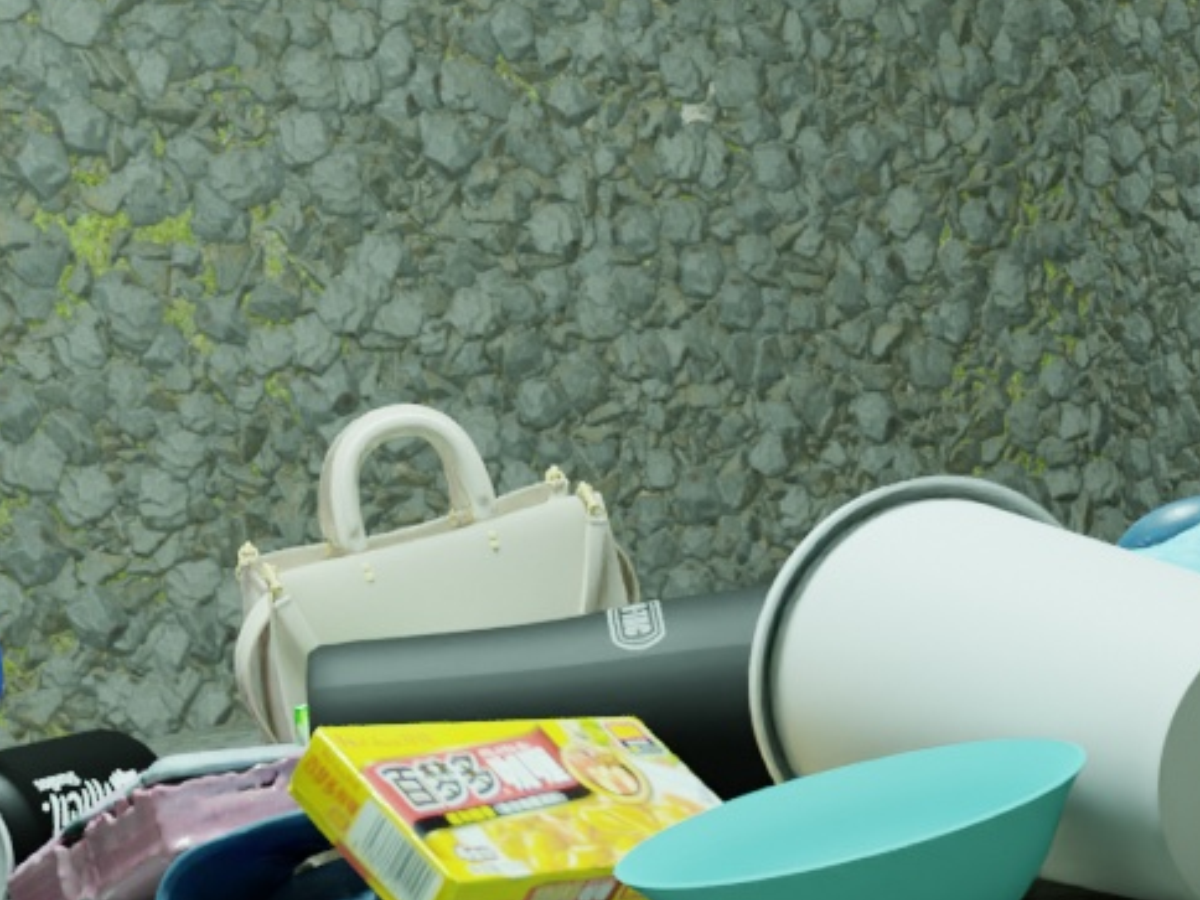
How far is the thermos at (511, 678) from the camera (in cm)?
90.8
